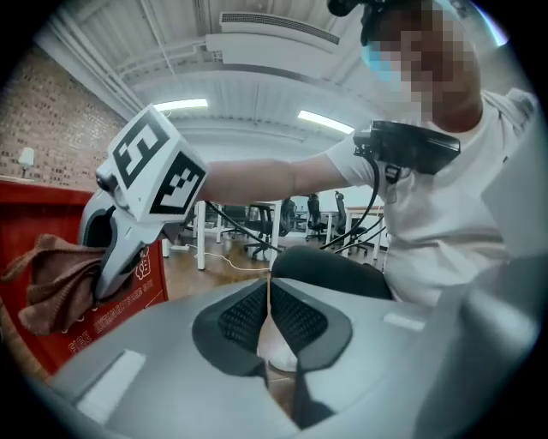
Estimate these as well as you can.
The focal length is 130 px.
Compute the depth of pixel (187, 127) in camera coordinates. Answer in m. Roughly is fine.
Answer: 2.0m
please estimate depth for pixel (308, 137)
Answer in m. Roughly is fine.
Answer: 2.5m
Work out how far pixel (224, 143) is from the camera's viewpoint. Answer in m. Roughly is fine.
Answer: 2.6m
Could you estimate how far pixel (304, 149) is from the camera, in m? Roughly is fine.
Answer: 2.9m
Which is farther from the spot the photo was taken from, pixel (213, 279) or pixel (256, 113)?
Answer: pixel (256, 113)
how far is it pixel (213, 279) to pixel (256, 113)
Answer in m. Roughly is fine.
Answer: 3.0m
